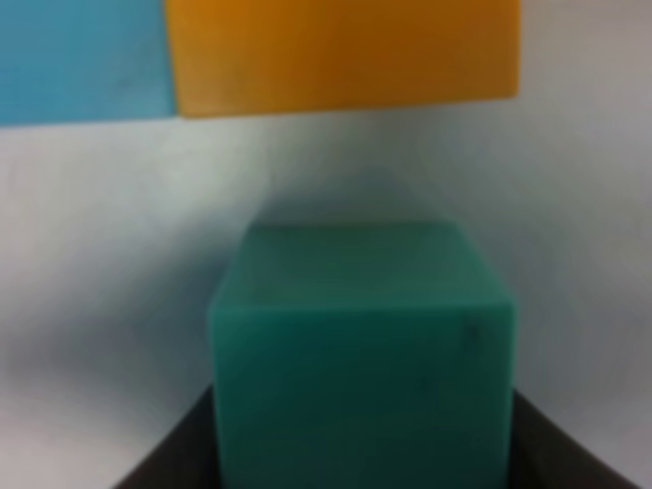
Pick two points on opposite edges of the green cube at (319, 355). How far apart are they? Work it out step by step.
True size ≈ 4.3 cm
Opposite edges: (213, 355), (512, 355)
Apparent size = 512 − 213 = 299 px
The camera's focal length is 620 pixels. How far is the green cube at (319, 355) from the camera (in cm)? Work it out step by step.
Distance from the camera = focal length × true size / apparent size = 620 × 4.3 / 299 = 8.9 cm
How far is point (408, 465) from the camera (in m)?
0.09
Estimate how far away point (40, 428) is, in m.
0.12
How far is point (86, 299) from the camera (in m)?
0.12
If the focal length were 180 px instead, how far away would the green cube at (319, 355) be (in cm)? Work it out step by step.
Distance from the camera = focal length × true size / apparent size = 180 × 4.3 / 299 = 2.6 cm
